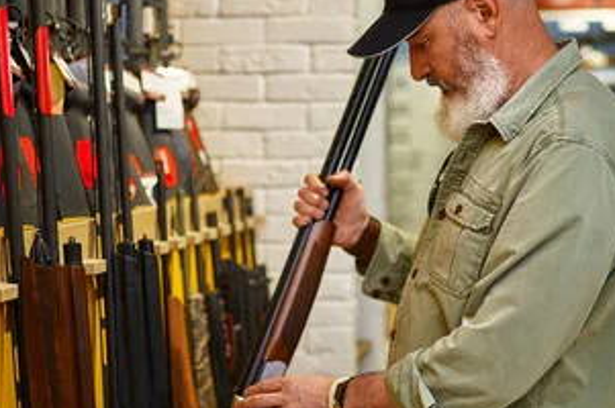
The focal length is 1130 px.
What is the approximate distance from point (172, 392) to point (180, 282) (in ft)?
1.27

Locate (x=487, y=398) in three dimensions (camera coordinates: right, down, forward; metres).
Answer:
(0.27, 0.29, 1.69)

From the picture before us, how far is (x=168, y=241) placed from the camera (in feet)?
8.18

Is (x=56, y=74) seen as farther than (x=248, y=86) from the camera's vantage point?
No

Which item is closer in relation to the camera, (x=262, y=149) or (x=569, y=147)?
(x=569, y=147)

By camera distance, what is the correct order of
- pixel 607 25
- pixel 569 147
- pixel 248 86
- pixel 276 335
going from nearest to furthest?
pixel 569 147 → pixel 276 335 → pixel 248 86 → pixel 607 25

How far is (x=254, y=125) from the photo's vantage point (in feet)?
11.0

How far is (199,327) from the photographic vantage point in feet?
8.41

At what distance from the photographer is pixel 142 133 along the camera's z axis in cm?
270

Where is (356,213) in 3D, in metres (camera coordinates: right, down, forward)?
(0.10, 0.02, 2.29)

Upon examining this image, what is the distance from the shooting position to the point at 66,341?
1.86 m

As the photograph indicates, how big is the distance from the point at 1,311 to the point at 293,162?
60.6 inches

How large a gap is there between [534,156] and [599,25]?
675 centimetres

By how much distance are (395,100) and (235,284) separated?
5901 mm

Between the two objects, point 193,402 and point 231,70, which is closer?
point 193,402

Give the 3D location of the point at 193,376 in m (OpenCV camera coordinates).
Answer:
(-0.25, 0.38, 2.48)

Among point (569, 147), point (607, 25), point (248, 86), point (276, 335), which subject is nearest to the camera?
point (569, 147)

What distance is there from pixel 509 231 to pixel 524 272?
0.08 m

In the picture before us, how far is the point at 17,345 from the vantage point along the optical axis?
6.08ft

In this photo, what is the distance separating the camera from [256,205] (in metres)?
3.38

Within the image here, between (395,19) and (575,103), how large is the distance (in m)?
0.33

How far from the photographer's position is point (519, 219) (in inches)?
67.9

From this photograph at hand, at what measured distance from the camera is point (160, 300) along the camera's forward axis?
2268mm
